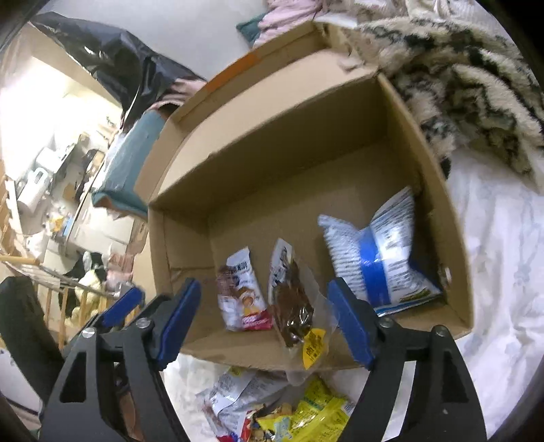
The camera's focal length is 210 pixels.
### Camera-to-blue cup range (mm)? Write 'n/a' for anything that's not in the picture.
n/a

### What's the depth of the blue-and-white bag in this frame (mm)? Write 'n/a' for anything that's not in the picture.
136 mm

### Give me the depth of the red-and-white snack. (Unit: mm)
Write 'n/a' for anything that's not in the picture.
246 mm

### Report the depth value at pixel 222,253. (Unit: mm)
292 mm

